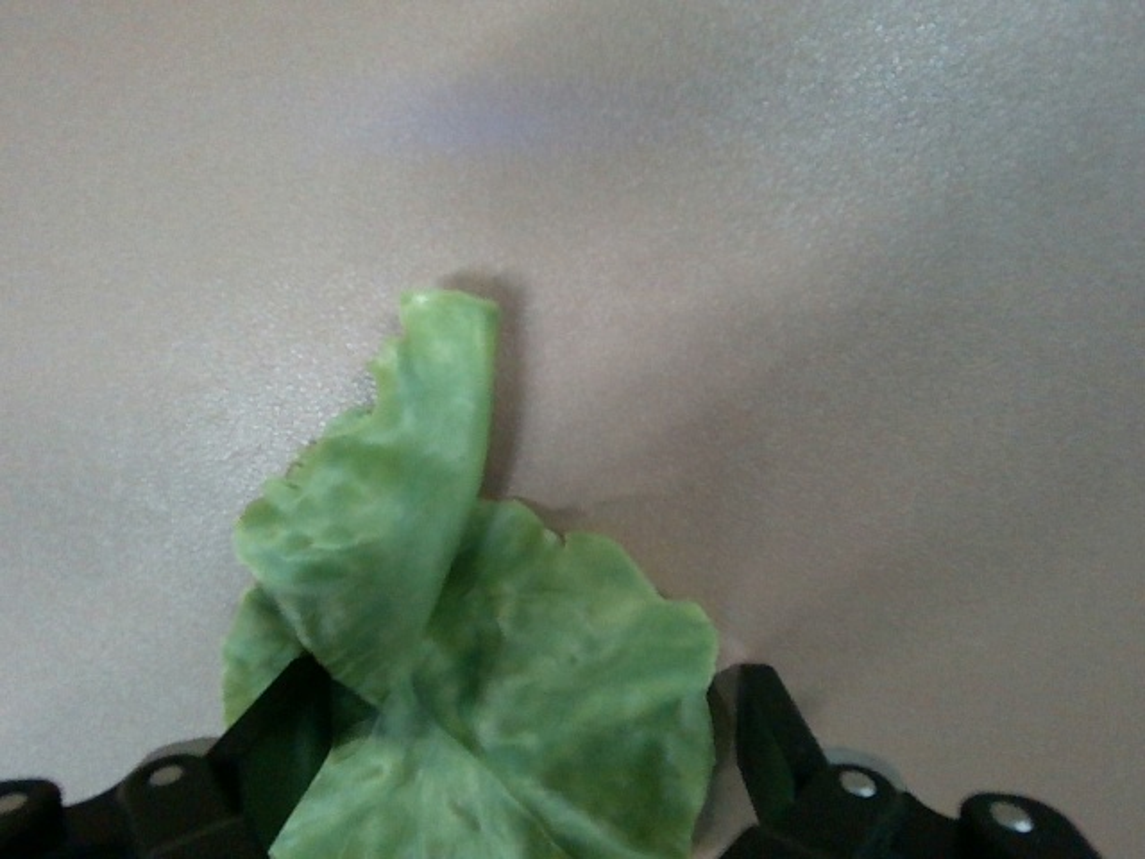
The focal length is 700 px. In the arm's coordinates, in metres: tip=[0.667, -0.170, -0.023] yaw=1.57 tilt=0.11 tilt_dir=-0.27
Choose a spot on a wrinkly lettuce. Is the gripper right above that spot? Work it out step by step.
Wrinkly lettuce: pixel (519, 702)
Going straight down, the gripper lands at: (534, 699)
Gap right in the image ≈ 0.001 m
Gap up in the image ≈ 0.016 m
Image right, in the arm's axes = (cos(yaw), sin(yaw)) = (cos(1.57), sin(1.57)) = (0.001, 1.000)
Image up, in the arm's axes = (-sin(yaw), cos(yaw)) = (-1.000, 0.001)
Move = gap right · image right + gap up · image up = 0.001 · (0.001, 1.000) + 0.016 · (-1.000, 0.001) = (-0.016, 0.001) m
Goal = tip + move = (0.667, -0.170) + (-0.016, 0.001) = (0.651, -0.169) m
Length of the move = √((-0.016)² + 0.001²) = 0.016 m
Lined up (within 0.02 m)? 0.016 < 0.02, so yes
